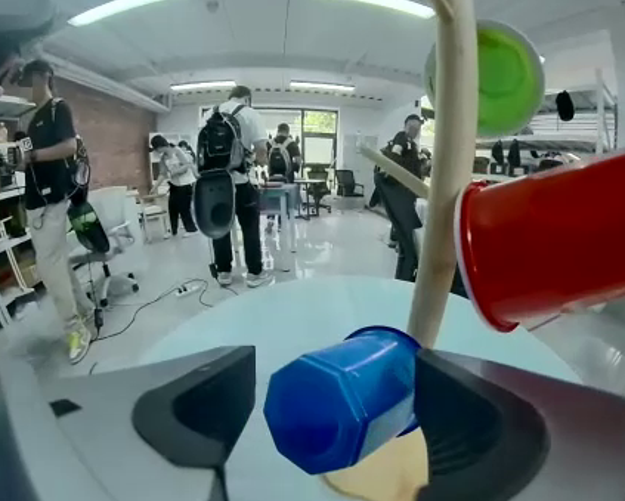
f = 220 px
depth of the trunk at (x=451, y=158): 0.09 metres
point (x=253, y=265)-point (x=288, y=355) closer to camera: point (x=288, y=355)
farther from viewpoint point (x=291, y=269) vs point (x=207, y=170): point (x=291, y=269)
